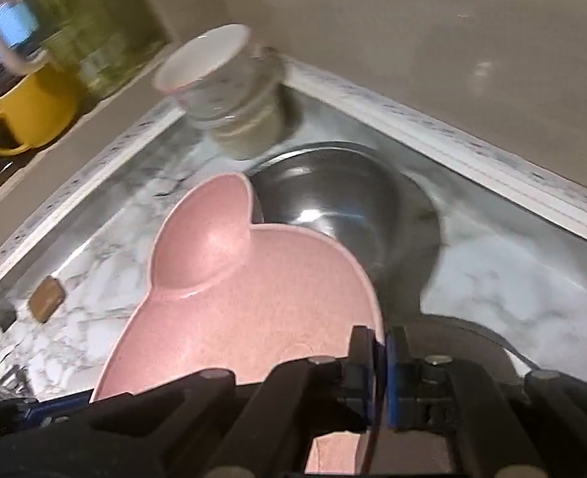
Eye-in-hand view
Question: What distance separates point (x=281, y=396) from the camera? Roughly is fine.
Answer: 9cm from the camera.

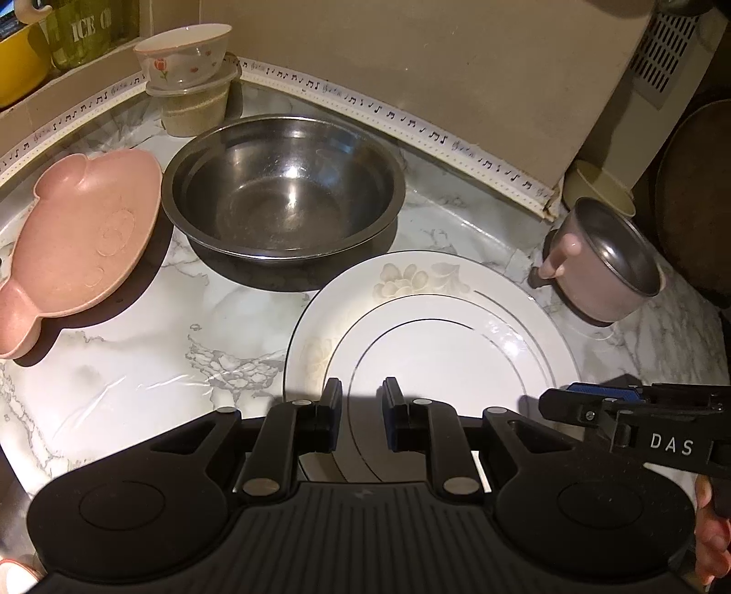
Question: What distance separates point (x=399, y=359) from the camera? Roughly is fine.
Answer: 22cm from the camera.

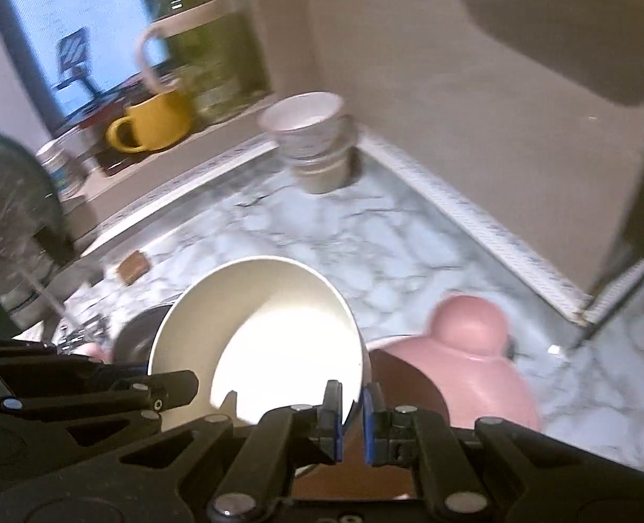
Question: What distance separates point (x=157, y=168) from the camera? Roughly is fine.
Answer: 55cm from the camera.

